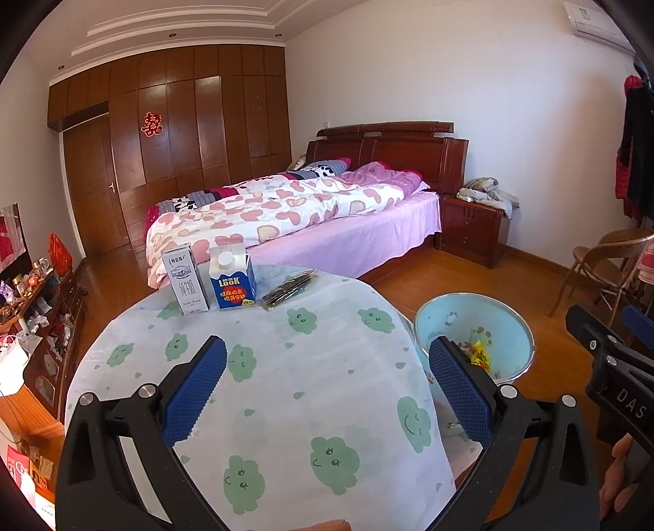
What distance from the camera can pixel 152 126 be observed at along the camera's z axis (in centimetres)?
224.0

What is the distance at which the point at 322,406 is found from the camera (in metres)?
0.256

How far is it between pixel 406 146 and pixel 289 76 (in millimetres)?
2541

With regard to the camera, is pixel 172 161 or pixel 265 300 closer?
pixel 265 300

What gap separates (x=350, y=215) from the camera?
1.395m

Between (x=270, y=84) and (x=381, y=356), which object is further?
(x=270, y=84)

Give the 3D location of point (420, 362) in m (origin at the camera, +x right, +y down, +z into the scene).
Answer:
(0.124, 0.125, 0.305)

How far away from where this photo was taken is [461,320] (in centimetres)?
46.1

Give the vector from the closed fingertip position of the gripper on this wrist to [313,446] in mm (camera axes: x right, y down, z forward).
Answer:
(-14, 145, 79)

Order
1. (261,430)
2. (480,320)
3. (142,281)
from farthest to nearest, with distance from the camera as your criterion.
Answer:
(142,281)
(480,320)
(261,430)

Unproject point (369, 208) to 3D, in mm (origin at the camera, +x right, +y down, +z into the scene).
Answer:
(248, -354, 1438)

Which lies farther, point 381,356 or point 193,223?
point 193,223

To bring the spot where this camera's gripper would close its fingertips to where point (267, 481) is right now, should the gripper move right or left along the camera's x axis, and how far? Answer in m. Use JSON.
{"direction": "left", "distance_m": 0.056}

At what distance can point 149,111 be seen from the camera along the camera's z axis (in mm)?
2127

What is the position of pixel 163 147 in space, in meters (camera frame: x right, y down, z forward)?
(-2.112, -1.562, 2.463)

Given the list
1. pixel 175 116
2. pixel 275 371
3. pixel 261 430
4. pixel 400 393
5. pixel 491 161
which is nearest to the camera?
pixel 261 430

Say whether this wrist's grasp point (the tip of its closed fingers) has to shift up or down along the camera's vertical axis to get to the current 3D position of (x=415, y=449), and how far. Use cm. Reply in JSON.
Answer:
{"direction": "down", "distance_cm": 14.8}

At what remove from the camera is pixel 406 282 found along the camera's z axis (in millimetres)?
1616

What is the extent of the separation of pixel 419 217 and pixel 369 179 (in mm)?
480

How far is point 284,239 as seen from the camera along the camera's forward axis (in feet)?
3.749

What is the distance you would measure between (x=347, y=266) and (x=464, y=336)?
0.927 metres

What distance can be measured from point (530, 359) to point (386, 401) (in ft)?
0.784

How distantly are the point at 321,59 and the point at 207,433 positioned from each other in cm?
378.9

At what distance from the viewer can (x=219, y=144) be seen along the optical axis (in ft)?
9.708

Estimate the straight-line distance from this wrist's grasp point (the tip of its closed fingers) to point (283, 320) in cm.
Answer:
28.9

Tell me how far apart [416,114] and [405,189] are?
3.343 feet

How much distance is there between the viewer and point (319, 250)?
3.941 feet
